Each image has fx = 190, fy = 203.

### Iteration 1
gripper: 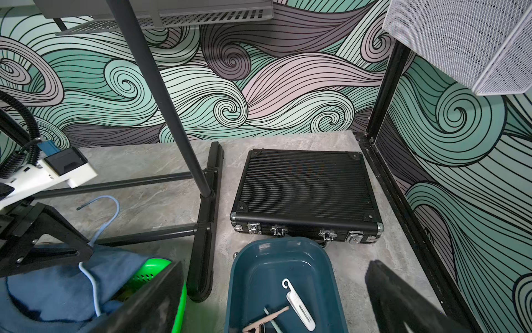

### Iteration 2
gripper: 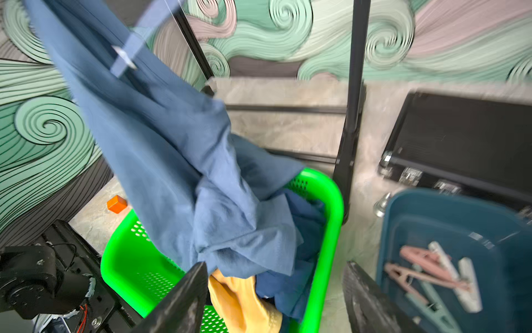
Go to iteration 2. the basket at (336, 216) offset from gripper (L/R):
0.09 m to the right
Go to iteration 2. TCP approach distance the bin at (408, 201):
0.18 m
